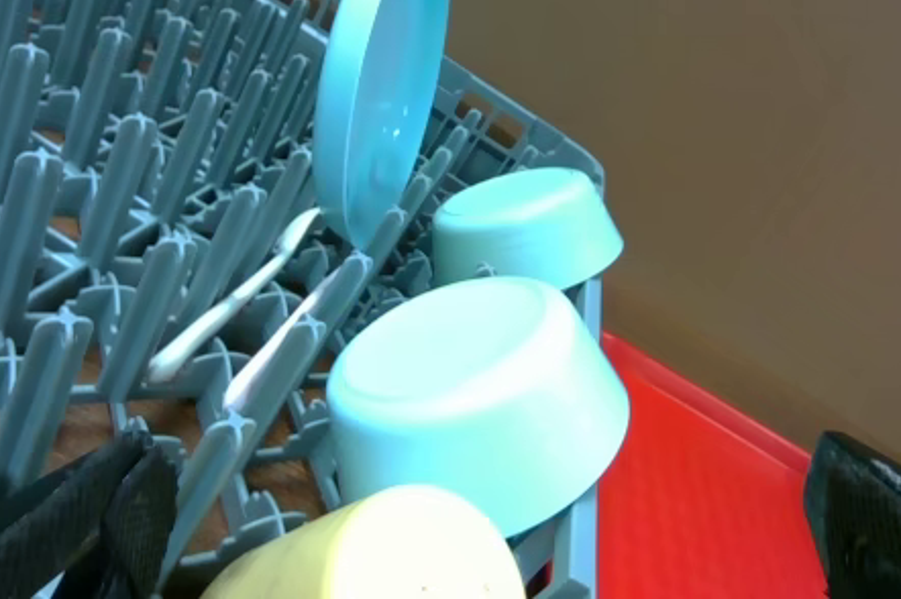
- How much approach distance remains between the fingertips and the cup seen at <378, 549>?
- About 3.4 centimetres, forward only.
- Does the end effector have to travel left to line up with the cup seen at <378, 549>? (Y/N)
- Y
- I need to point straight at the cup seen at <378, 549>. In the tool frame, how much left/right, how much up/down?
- Shift 2.5 centimetres left and 6.1 centimetres down.
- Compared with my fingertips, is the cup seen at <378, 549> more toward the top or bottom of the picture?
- The cup seen at <378, 549> is closer to the bottom edge than the fingertips.
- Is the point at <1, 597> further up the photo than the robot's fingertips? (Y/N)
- N.
